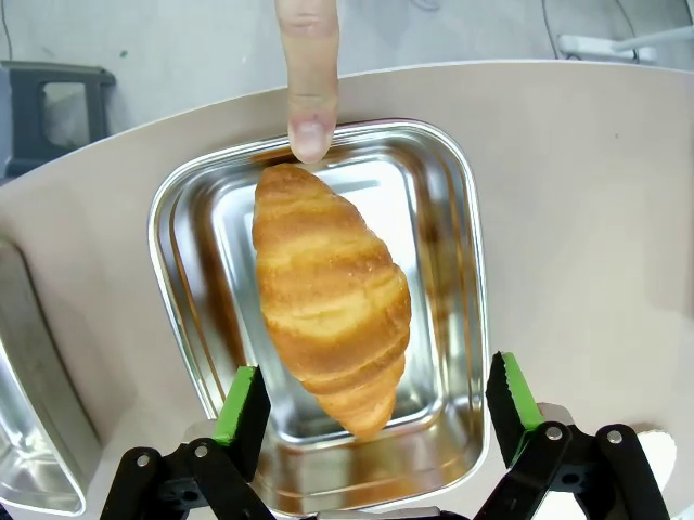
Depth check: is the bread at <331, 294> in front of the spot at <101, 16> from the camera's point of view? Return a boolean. True
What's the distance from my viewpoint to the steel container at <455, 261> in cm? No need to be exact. 17 centimetres.
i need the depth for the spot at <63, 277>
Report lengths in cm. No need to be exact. 19 centimetres.
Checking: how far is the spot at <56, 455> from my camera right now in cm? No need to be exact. 16 centimetres.
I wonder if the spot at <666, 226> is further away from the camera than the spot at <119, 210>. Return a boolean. True
